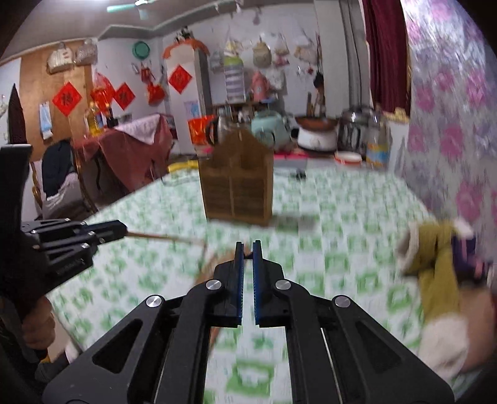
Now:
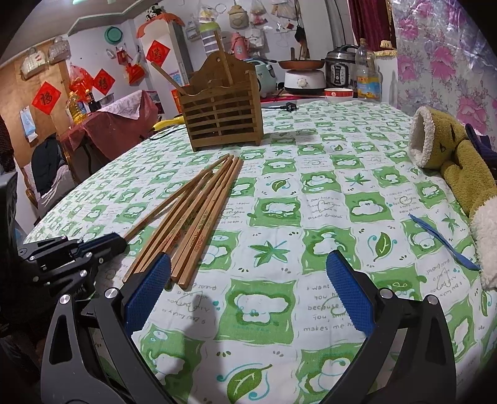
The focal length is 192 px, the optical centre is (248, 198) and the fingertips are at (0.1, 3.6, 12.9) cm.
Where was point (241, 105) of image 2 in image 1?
[255, 190]
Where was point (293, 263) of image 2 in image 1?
[277, 351]
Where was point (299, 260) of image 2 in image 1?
[281, 349]
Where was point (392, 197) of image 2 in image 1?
[363, 304]
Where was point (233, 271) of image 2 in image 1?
[238, 352]
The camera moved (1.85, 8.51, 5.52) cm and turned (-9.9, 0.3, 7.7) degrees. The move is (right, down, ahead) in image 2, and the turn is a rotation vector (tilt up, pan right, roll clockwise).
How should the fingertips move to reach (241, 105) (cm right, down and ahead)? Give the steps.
In image 1: (255, 190)
Lens distortion: too large to triangulate
Depth by eye ~ 30.6 cm
Right of the camera ~ -1.3 cm
Down from the camera ~ -16.2 cm
From the fingertips = (right, down, depth) - fingertips = (-1.3, -16.2, 30.6) - (0.1, 3.6, 12.9) = (-1.4, -19.8, 17.7) cm
Would the fingertips close on that exact spot? no
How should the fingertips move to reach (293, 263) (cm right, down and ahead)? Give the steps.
In image 1: (277, 351)
Lens distortion: too large to triangulate
Depth by eye ~ 12.7 cm
Right of the camera ~ 3.1 cm
Down from the camera ~ 4.6 cm
From the fingertips = (right, down, depth) - fingertips = (3.1, 4.6, 12.7) - (0.1, 3.6, 12.9) = (3.0, 1.0, -0.2) cm
Would the fingertips close on that exact spot? maybe
